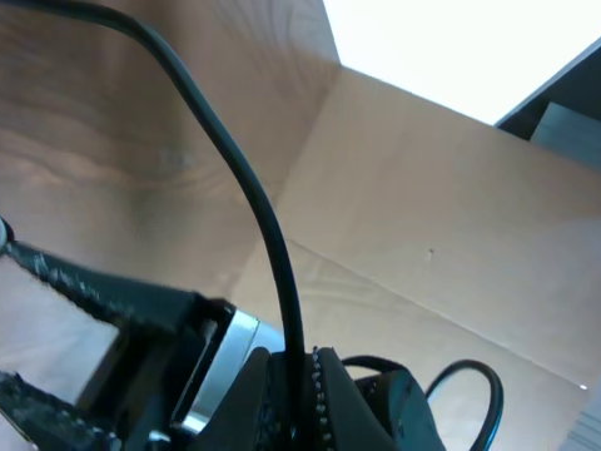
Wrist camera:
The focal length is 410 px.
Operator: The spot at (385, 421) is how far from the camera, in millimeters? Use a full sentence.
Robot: Measured from the camera, the spot at (385, 421) is 190 millimeters away.
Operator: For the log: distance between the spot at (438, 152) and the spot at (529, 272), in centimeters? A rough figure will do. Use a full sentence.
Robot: The estimated distance from the spot at (529, 272) to the spot at (438, 152) is 31 centimeters.
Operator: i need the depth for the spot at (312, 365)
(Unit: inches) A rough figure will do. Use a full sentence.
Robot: The estimated depth of the spot at (312, 365) from the camera is 3 inches.
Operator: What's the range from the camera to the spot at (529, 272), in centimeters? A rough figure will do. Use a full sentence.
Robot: Measured from the camera, the spot at (529, 272) is 85 centimeters away.
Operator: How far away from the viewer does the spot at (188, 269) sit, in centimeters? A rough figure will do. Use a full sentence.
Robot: Seen from the camera, the spot at (188, 269) lies at a depth of 65 centimeters.
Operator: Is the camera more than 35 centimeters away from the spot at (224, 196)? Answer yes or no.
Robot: yes
